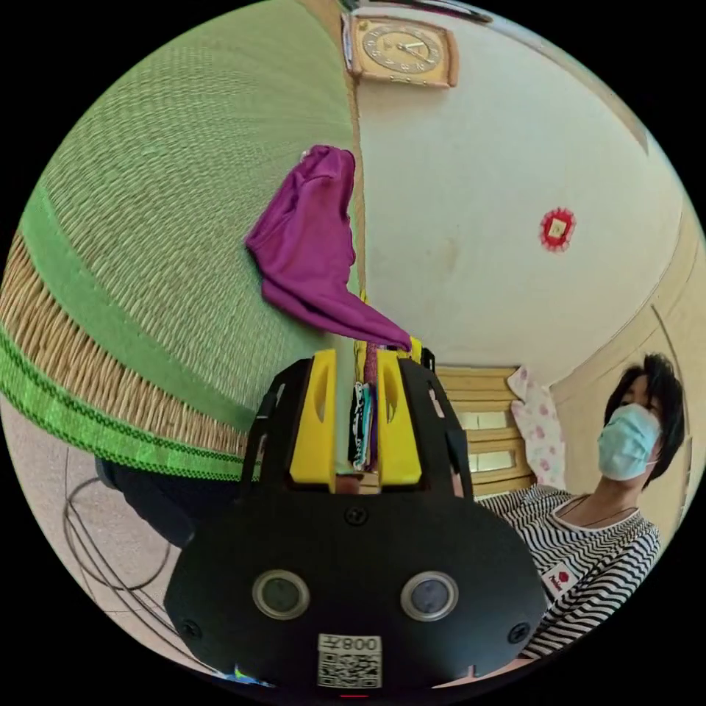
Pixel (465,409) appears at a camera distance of 71 inches.
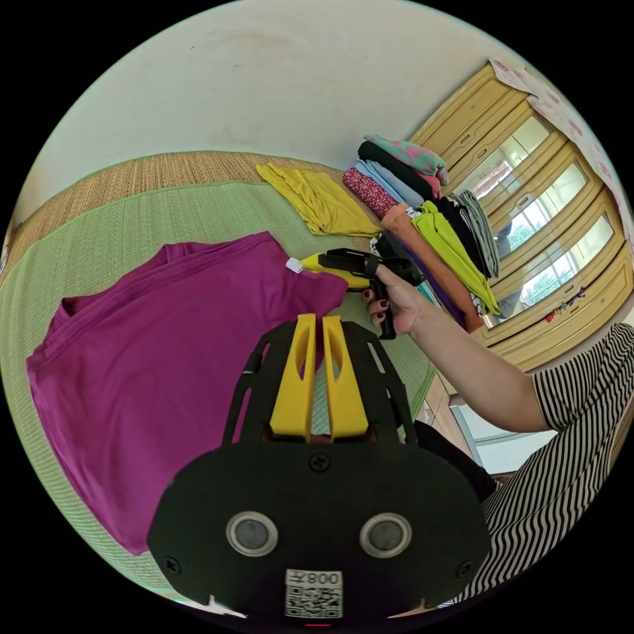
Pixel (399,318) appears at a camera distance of 11 inches.
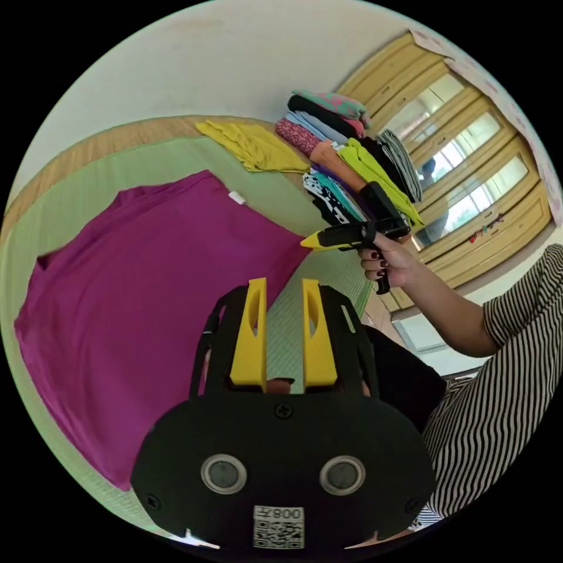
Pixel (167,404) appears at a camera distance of 6 inches.
